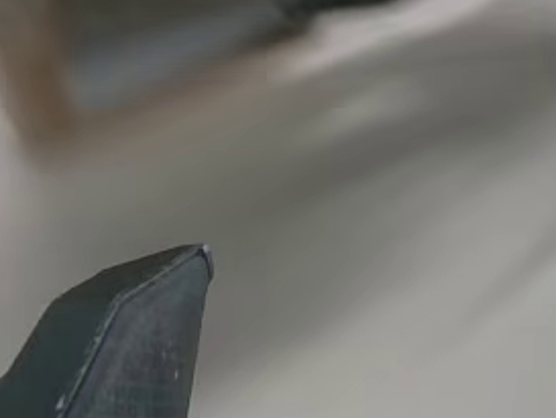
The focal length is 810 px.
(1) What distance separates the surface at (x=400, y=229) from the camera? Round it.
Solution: 30 centimeters
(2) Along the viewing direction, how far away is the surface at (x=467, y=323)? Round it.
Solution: 28 centimeters
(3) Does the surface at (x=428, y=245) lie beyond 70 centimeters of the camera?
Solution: No
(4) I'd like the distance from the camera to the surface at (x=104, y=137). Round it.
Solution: 32 centimeters
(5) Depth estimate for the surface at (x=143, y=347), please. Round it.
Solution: 8 centimeters
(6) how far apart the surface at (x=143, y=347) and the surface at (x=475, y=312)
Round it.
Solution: 22 centimeters
